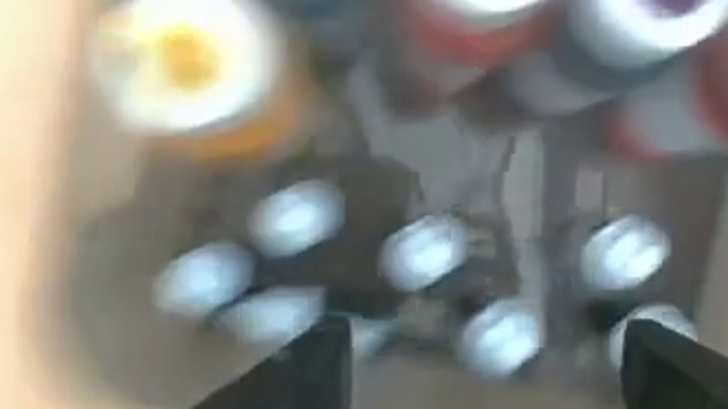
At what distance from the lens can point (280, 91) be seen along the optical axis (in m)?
0.157

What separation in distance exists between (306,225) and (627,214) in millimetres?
121

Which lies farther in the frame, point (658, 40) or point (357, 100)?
point (357, 100)

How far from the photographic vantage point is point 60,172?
0.785 ft

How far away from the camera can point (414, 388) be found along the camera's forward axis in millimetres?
242

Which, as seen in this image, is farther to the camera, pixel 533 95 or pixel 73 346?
pixel 73 346

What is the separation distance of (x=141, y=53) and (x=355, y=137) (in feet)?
0.364

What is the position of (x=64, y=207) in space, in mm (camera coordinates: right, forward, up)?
(-97, 239, -2)

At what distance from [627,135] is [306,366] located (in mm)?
170

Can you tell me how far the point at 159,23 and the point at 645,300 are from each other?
0.612ft

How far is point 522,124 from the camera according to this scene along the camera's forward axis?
0.797 ft

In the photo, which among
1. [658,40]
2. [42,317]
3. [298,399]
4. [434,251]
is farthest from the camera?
[42,317]

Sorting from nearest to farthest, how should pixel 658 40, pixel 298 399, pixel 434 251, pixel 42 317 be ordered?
1. pixel 298 399
2. pixel 658 40
3. pixel 434 251
4. pixel 42 317

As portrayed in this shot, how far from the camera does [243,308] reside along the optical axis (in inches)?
8.68

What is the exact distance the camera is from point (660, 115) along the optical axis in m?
0.197

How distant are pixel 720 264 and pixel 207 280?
17.7cm

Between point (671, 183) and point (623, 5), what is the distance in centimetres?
12.1

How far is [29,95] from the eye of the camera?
23.9cm

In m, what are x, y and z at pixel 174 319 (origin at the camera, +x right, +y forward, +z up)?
(-0.062, 0.240, -0.039)

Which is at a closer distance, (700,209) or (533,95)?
(533,95)

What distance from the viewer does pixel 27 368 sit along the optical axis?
238mm

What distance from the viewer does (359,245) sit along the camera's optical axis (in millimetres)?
240

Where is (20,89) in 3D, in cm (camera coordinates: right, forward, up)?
(-11.0, 23.9, 3.7)
